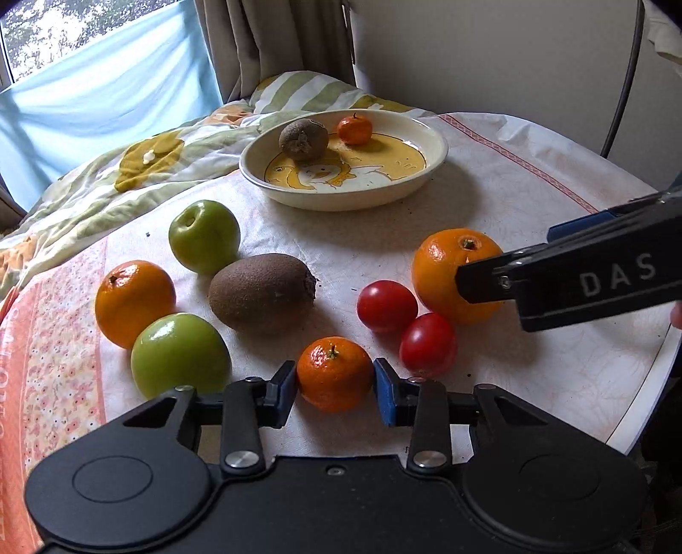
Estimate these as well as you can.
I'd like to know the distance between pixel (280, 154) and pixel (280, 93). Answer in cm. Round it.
~86 cm
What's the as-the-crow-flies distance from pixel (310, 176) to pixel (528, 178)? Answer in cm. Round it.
~23 cm
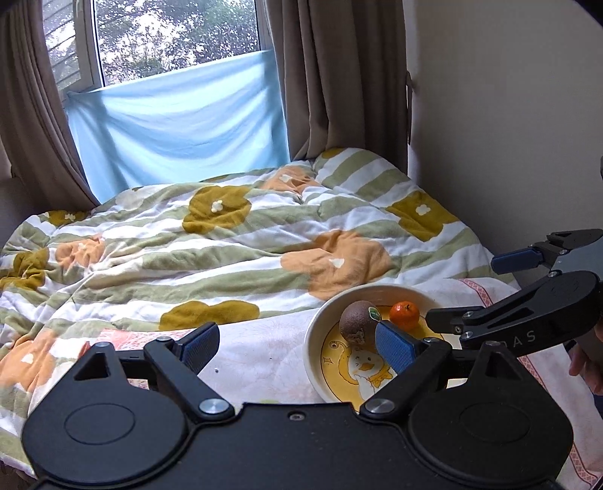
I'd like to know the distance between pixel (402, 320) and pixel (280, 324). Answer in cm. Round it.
~16 cm
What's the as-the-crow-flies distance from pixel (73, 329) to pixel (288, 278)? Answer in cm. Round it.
~66 cm
